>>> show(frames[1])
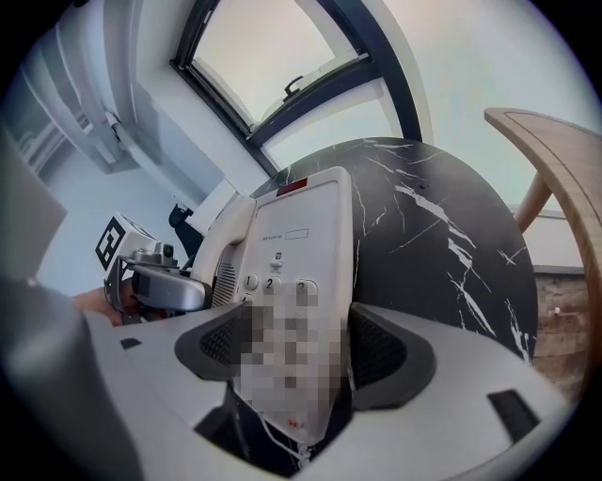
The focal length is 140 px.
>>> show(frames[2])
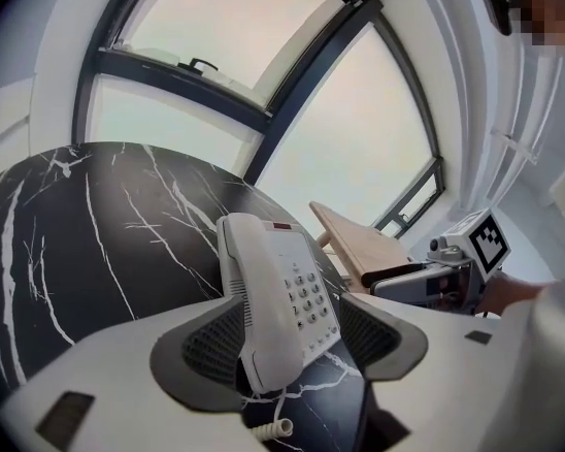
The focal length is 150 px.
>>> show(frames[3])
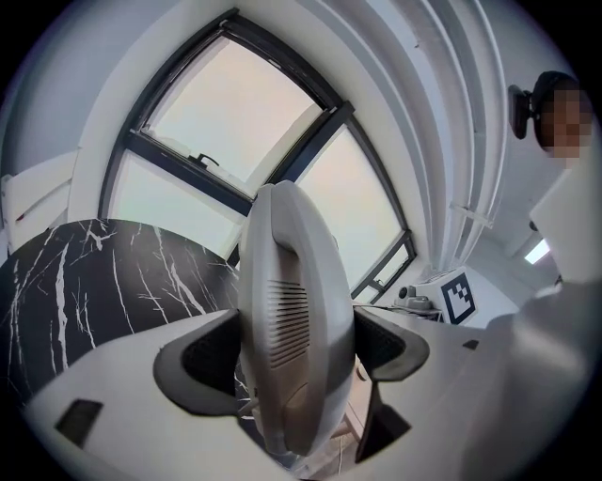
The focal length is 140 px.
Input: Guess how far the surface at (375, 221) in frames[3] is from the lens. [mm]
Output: 1335 millimeters
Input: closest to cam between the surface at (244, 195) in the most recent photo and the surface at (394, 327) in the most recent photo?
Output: the surface at (394, 327) in the most recent photo
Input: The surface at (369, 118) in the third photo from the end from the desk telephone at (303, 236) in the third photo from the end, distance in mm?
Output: 714 millimeters
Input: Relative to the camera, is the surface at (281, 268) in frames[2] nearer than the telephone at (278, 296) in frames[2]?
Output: no
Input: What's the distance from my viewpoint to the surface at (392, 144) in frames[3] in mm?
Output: 716 millimeters
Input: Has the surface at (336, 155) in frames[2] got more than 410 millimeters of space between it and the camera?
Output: yes
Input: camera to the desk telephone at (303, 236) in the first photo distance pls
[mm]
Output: 103 millimeters
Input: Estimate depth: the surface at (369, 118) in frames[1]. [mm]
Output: 490 millimeters
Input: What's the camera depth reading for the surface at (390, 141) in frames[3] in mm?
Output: 692 millimeters
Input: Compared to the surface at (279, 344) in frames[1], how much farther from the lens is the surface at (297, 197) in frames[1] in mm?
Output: 34 millimeters
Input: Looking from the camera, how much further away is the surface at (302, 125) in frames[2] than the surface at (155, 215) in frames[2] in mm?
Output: 521 millimeters
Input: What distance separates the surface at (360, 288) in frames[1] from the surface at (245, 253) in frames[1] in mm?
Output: 108 millimeters
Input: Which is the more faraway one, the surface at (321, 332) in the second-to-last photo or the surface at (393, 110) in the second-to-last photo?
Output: the surface at (393, 110) in the second-to-last photo
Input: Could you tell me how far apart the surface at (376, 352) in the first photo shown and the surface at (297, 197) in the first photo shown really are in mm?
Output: 115 millimeters
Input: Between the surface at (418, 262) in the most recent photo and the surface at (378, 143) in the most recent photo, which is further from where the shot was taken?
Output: the surface at (418, 262) in the most recent photo
